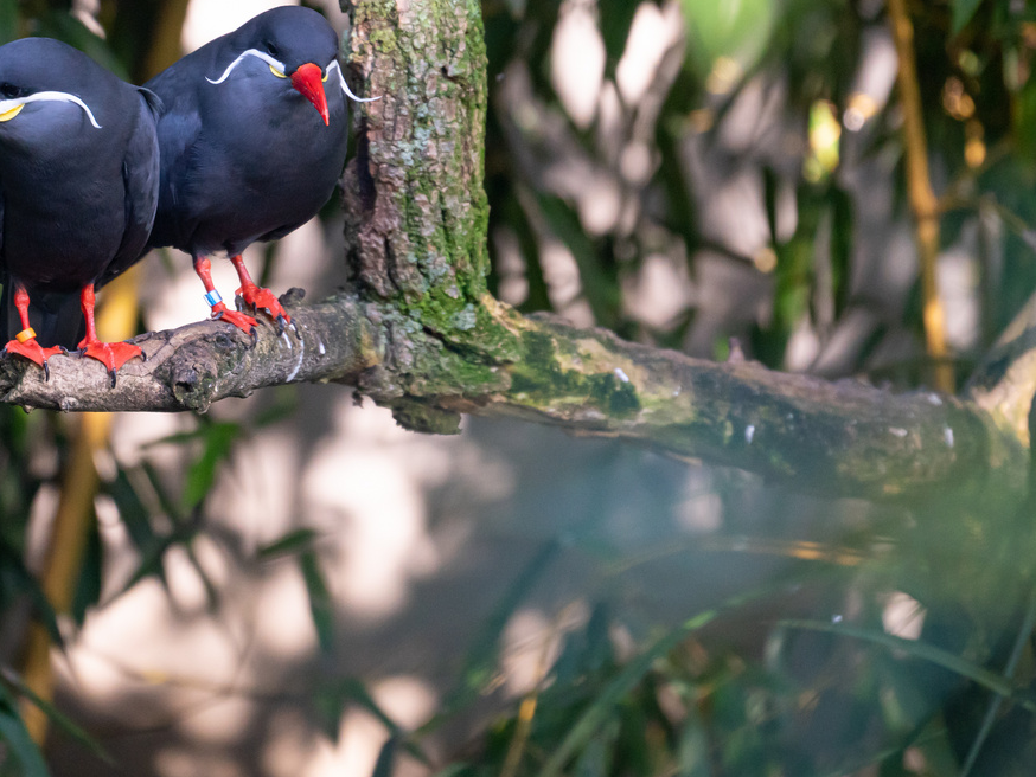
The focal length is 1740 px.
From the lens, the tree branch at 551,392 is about 1.230 m away.
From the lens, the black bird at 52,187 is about 0.971 m away.
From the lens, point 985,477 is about 1.465 m away.
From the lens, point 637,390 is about 1.262 m away.
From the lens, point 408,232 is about 1.145 m away.
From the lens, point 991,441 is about 1.459 m away.
